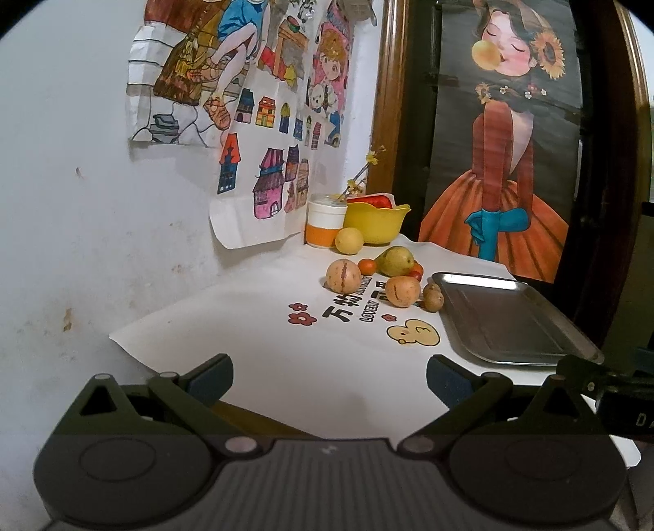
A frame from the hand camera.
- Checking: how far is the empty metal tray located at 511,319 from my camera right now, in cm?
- Roughly 38.5 cm from the viewpoint.
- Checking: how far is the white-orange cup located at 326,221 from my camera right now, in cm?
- Roughly 61.9 cm from the viewpoint.
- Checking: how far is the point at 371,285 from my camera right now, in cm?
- Roughly 46.3 cm from the viewpoint.
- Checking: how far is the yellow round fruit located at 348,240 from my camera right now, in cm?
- Roughly 60.2 cm from the viewpoint.
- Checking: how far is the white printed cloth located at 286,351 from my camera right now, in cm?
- Roughly 26.4 cm from the viewpoint.
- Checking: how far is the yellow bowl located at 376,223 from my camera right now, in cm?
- Roughly 67.4 cm from the viewpoint.
